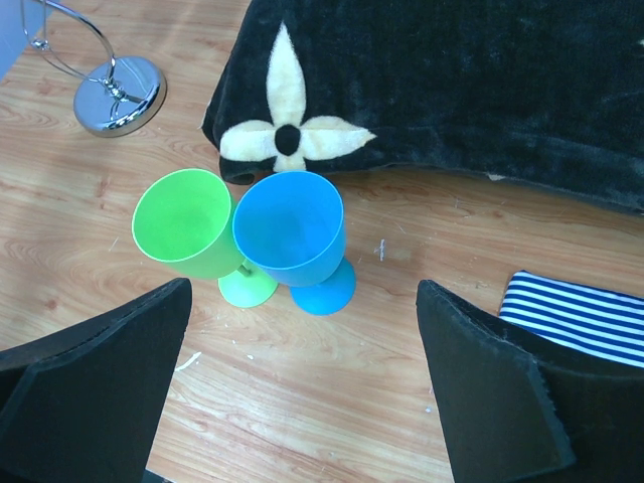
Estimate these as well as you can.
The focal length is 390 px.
Input: In this shot, which object is closer to the gripper's fingertips, the striped cloth at (x=598, y=322) or the blue cup at (x=289, y=231)?
Output: blue cup
Input: Considering only the vertical axis of the image, is the striped cloth at (x=598, y=322) down or up from the green cup at (x=182, y=220)?
Output: down
Input: is the green cup at (x=182, y=220) on the right of the claw?
Output: no
Input: So if the arm pushes the gripper 8.9 cm forward, do the fingertips end up past the green cup at (x=182, y=220) or not?
Output: no
